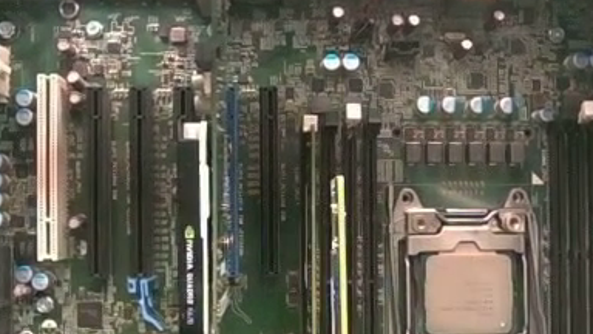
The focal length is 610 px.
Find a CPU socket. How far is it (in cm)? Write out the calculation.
Pixel: (464, 291)
Opposite edges: (388, 293), (539, 293)
Size in the image = 539 - 388 = 151 px
Actual size: about 7.6 cm
Depth = focal length * actual size / size in the image = 610 * 7.6 / 151 = 30.7 cm
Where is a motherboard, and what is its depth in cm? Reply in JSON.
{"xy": [377, 303], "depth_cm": 29.8}
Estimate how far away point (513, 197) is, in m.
0.305
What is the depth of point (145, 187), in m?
0.290
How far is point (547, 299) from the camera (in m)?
0.306
